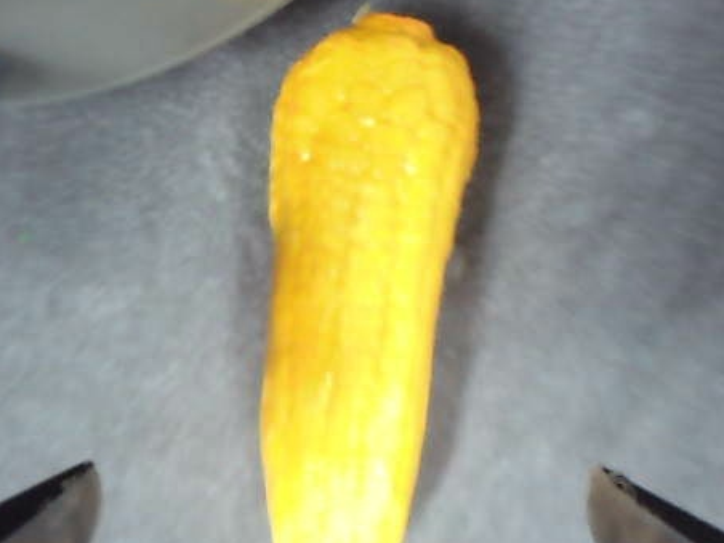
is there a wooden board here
No
